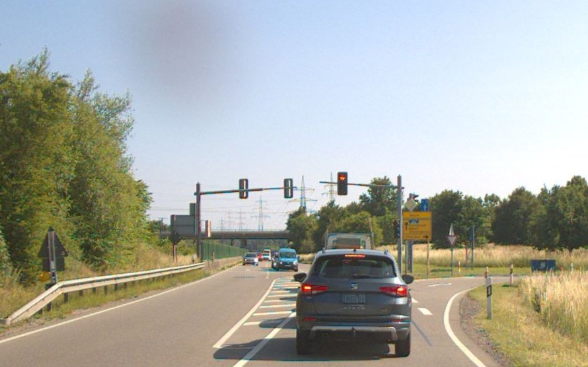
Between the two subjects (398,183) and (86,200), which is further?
(398,183)

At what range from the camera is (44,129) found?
34398 millimetres

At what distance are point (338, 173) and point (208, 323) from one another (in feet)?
145

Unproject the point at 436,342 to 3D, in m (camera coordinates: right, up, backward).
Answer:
(2.59, -2.76, -19.24)

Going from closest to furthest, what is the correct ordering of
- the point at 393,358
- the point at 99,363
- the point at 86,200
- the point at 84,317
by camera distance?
the point at 99,363 → the point at 393,358 → the point at 84,317 → the point at 86,200

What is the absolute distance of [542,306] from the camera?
28.4 metres

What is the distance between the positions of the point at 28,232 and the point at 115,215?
1412cm

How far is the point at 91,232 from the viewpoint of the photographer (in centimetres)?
4807

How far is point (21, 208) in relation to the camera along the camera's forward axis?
34584mm

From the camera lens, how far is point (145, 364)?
14.9 meters

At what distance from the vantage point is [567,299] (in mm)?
25120

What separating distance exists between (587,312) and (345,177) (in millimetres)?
45633

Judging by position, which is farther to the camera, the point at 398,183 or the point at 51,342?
the point at 398,183

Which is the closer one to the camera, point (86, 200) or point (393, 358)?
point (393, 358)

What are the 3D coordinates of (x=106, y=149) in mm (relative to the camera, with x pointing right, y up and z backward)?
(-7949, 1356, -46411)

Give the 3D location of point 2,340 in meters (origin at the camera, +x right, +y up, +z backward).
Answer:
(-4.98, -2.58, -18.56)

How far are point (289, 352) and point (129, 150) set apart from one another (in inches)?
1242

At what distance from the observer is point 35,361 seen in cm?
1517

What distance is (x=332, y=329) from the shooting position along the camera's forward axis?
618 inches

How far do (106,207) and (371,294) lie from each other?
32080mm

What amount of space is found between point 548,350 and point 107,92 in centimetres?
3491

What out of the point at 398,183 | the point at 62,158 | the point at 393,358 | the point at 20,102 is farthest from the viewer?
the point at 398,183

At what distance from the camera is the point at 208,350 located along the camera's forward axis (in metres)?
17.0
